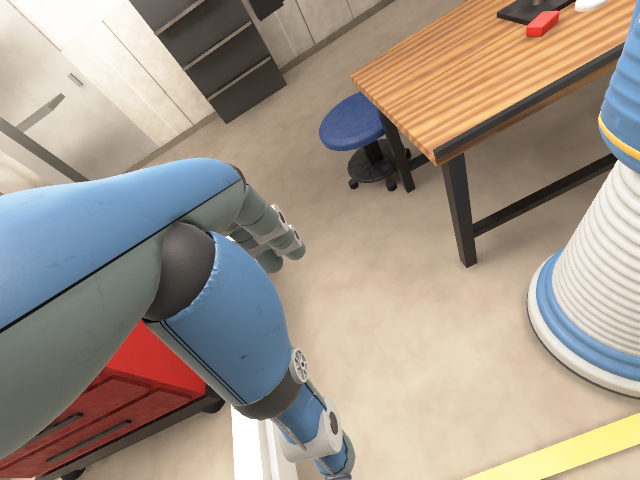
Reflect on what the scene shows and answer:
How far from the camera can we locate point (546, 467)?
1047mm

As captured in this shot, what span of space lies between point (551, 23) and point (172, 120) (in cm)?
459.0

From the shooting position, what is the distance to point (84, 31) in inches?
139.85

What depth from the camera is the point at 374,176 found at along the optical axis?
2093 mm

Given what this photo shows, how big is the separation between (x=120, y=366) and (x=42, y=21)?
4.33 meters

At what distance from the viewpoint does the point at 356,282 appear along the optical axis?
5.991 ft

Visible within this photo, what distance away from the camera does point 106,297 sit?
0.255ft

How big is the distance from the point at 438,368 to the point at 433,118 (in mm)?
1069

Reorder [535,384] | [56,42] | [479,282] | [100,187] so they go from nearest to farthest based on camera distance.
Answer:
[100,187] < [535,384] < [479,282] < [56,42]

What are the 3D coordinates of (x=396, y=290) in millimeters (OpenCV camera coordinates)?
(426, 281, 1683)

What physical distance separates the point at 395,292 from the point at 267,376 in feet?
5.33

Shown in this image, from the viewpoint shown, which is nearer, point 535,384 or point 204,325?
point 204,325

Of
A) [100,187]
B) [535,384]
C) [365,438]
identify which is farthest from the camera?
[365,438]

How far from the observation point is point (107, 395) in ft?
4.41

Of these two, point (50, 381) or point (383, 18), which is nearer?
point (50, 381)

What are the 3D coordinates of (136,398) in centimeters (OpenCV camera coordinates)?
(-89.2, 77.0, 146.8)

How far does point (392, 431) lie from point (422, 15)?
13.486 feet

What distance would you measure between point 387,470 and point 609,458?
2.495 ft

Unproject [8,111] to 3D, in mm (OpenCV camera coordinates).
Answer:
(-3966, -1636, 3847)

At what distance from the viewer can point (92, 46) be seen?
11.889ft

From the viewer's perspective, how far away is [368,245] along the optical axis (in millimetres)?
1944

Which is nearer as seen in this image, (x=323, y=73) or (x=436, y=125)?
(x=436, y=125)

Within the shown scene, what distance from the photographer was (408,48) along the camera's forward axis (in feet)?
4.64
